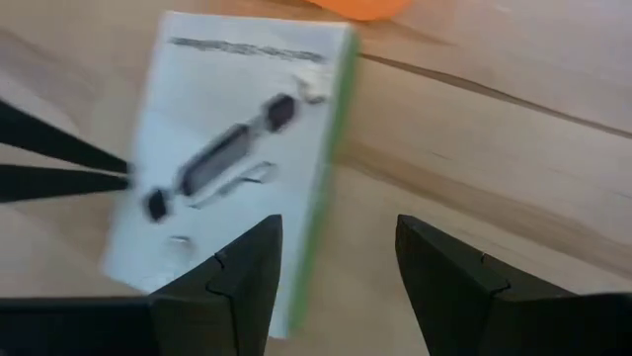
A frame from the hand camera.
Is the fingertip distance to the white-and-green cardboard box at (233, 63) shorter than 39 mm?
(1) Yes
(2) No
(2)
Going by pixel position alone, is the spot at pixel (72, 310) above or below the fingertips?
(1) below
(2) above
(1)
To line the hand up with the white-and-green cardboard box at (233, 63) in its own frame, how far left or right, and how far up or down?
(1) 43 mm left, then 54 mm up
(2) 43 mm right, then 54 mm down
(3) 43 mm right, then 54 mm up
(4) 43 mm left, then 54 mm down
(1)
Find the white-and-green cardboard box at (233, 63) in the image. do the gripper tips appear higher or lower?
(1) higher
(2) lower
(2)
